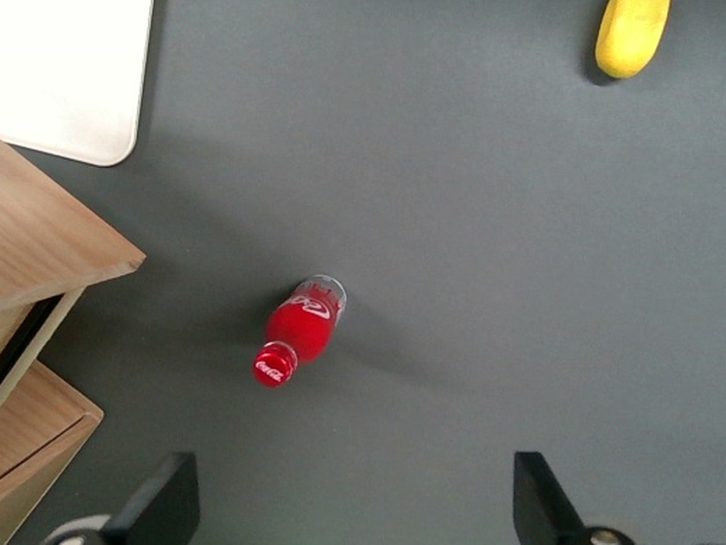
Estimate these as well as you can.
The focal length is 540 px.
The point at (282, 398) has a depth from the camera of 59.6 cm.
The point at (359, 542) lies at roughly 62.9 cm from the camera.
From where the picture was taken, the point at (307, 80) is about 51.8 cm away.
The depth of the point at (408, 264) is 54.9 cm.
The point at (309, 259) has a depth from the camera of 55.8 cm.
